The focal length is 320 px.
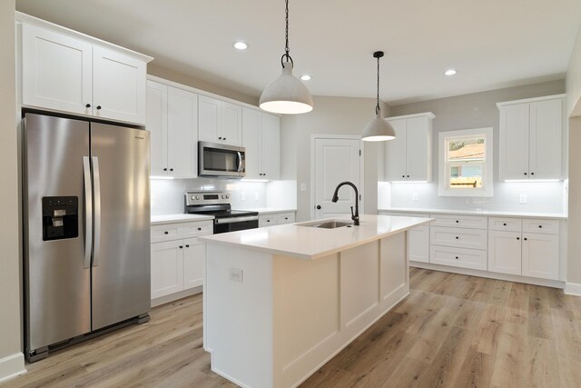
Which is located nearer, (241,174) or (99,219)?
(99,219)

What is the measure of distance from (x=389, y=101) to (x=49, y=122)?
15.7 ft

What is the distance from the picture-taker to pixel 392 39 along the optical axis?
315 centimetres

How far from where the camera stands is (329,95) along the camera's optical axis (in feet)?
16.6

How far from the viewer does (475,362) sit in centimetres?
225

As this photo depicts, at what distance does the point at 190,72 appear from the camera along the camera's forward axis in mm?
3986

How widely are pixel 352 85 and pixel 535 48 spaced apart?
2091 mm

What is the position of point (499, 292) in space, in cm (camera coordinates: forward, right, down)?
(378, 251, 118)

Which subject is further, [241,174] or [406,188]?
[406,188]

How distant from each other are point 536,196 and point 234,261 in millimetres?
4537

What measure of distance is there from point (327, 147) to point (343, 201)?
0.90 metres

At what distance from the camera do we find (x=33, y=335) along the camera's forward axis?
2234 mm

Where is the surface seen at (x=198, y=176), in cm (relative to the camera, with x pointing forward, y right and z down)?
(396, -116, -22)

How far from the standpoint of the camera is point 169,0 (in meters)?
2.48

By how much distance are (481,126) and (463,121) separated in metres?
0.27

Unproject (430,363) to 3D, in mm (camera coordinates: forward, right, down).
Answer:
(2238, 996, 1199)

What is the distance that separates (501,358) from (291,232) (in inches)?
70.1

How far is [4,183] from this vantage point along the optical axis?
2.06 m

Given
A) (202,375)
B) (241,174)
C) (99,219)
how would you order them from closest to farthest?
(202,375) < (99,219) < (241,174)

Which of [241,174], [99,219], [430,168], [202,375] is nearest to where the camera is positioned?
[202,375]

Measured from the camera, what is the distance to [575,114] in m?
3.59

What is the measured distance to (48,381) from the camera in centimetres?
203
